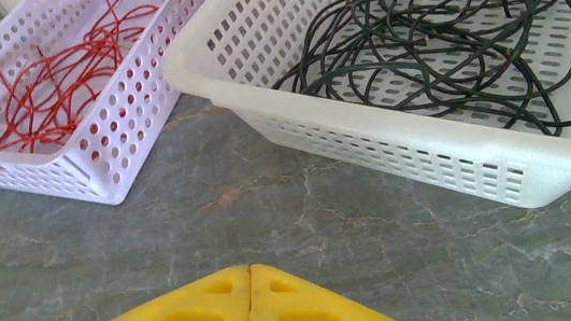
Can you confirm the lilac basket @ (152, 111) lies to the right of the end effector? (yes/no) No.
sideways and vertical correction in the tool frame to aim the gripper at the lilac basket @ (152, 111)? 3.6 inches to the left, 3.1 inches down.
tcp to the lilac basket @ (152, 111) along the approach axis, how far 10.9 inches.
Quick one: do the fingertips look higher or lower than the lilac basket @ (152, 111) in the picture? Lower.
